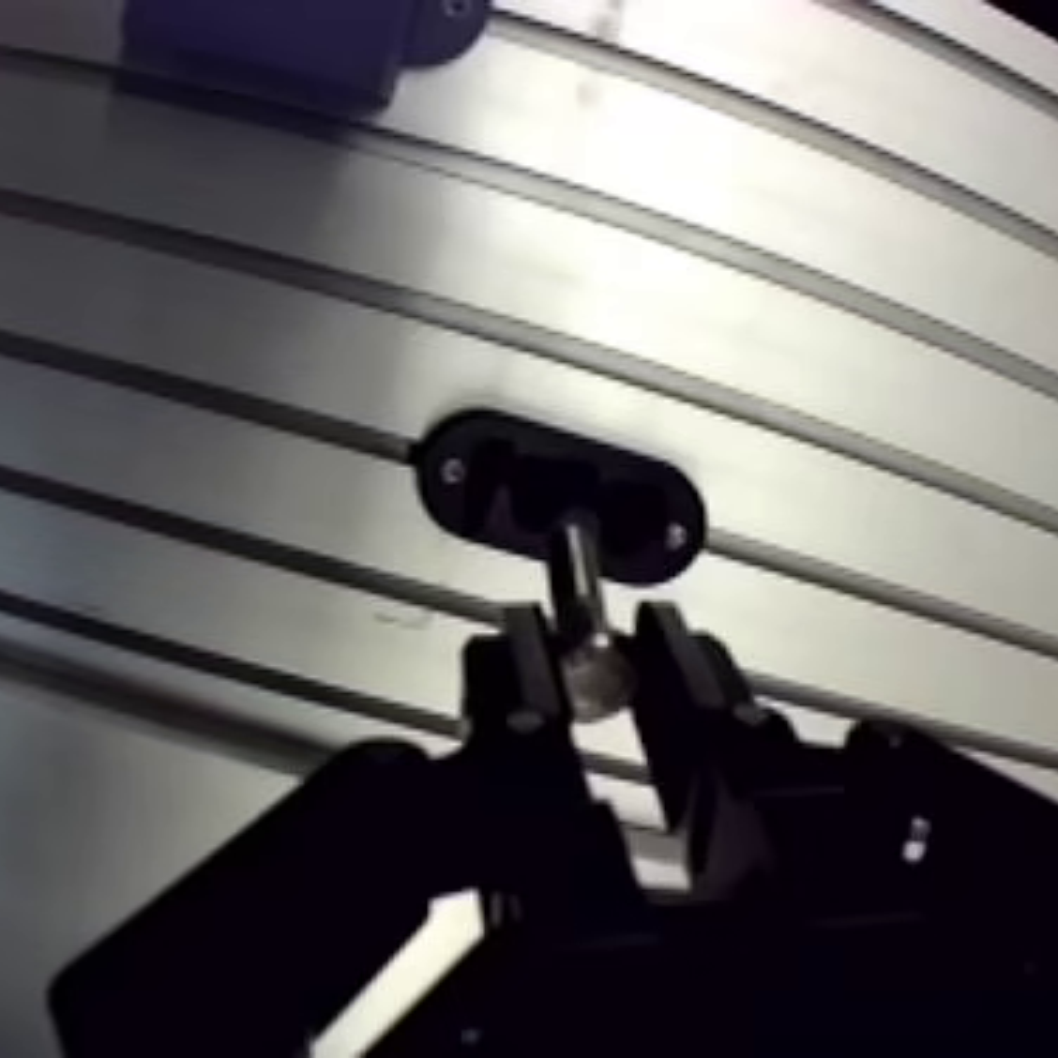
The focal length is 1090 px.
Give me the depth of the black oval holder plate. Answer in a sentence.
=> It's roughly 14.0 inches from the lens.
Can I get the width of the black oval holder plate? Answer in a sentence.
=> It's about 1.7 inches across.
From the image, estimate how long the black oval holder plate really is. Tell me briefly.
=> Maybe 4.2 inches.
